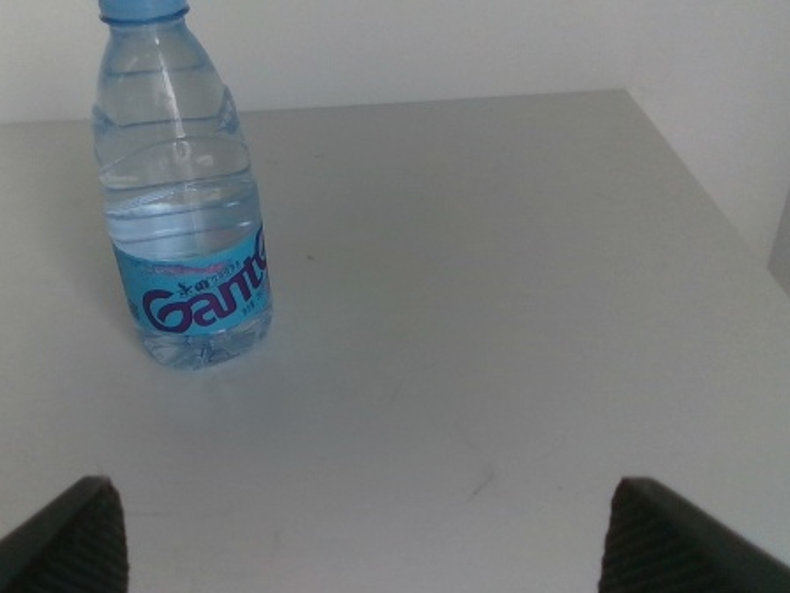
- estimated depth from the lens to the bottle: 12.3 inches
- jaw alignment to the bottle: Left: 2.6 inches, up: 1.1 inches
